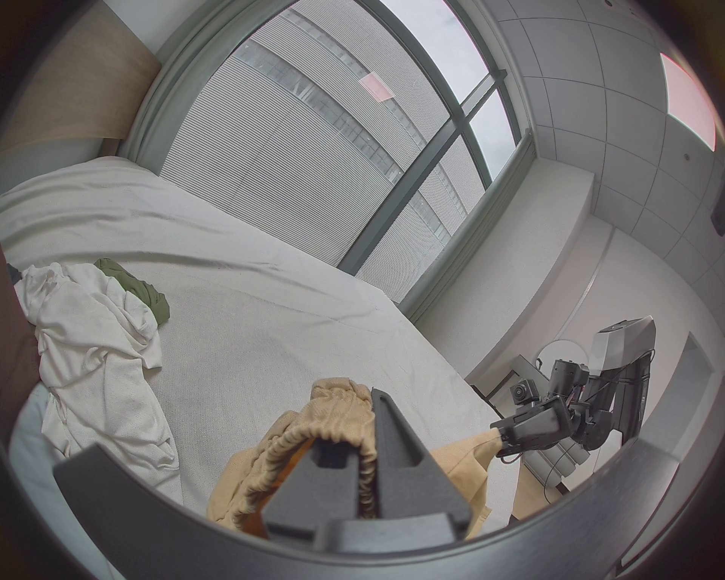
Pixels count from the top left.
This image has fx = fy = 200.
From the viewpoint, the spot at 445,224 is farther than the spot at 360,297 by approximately 666 mm.
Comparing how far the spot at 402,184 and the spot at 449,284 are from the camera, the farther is the spot at 449,284.
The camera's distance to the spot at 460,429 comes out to 487 mm.
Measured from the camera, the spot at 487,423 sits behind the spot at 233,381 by 385 mm.
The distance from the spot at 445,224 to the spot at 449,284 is 641 mm.
